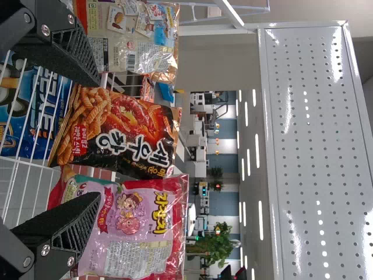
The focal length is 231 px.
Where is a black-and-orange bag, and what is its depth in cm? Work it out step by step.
Pixel: (125, 124)
Edge pixels: (63, 124), (176, 142)
Size in pixels = sqrt((176 - 63)^2 + (142 - 124)^2) = 114 px
Real size: about 18.1 cm
Depth = focal length * real size / size in pixels = 231 * 18.1 / 114 = 36.7 cm
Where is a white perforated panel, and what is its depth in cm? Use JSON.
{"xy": [318, 152], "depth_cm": 41.1}
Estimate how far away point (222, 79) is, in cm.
229.1
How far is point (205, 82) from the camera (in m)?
2.354
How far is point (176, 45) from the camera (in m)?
0.491
